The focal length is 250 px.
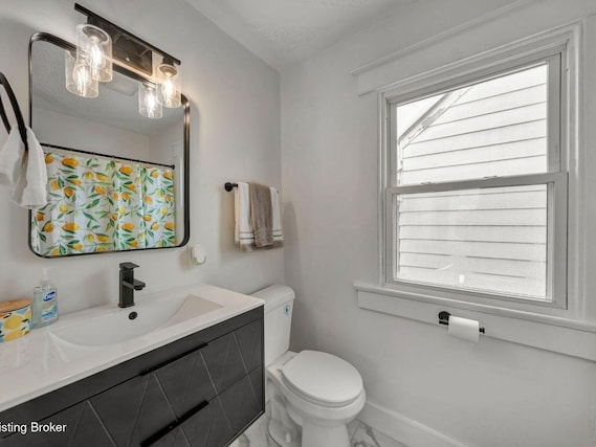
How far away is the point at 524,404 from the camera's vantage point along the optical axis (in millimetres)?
1114

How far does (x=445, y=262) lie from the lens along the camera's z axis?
1307 millimetres

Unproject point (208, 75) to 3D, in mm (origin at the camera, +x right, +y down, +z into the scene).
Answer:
(-493, -805, 1327)

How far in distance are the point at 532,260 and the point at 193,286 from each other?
5.07 ft

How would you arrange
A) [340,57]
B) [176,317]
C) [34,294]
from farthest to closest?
[340,57] > [176,317] > [34,294]

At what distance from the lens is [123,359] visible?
0.62m

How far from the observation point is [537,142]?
1.11 metres

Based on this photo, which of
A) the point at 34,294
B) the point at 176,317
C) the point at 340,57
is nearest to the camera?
the point at 34,294

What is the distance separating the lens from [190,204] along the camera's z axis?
1.23 meters

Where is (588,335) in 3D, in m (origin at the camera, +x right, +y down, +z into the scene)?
(1.07, 0.42, 0.99)

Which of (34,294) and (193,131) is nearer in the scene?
(34,294)

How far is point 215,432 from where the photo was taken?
0.85m

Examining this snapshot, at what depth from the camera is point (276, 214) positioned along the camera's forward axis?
5.32 ft

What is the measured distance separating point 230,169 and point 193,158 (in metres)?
0.24

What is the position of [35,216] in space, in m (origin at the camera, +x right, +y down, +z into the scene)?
(-0.87, -0.02, 0.77)

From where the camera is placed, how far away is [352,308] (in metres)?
1.53

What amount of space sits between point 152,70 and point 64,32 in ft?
0.99

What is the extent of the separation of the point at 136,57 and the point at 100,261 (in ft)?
2.89

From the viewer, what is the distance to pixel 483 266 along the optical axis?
1.22m

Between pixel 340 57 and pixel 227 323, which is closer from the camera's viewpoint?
pixel 227 323

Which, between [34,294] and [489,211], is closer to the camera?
[34,294]

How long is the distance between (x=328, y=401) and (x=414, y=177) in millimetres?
1182

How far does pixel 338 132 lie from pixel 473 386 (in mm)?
1483
